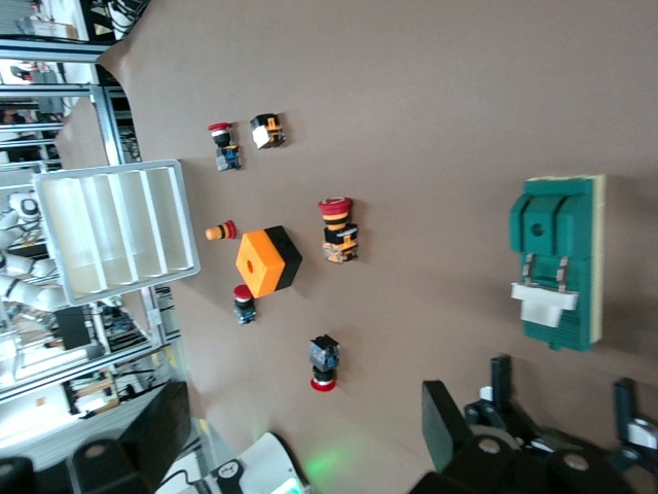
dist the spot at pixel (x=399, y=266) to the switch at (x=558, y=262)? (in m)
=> 0.191 meters.
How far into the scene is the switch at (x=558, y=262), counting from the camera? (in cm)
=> 26.2 centimeters.
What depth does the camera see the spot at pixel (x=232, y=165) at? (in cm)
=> 67.8 centimeters.
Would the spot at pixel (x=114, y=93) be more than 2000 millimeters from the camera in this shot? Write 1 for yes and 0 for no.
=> 0
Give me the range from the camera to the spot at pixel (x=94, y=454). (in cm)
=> 10.1 centimeters.
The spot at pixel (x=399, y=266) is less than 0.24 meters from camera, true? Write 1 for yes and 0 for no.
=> 0
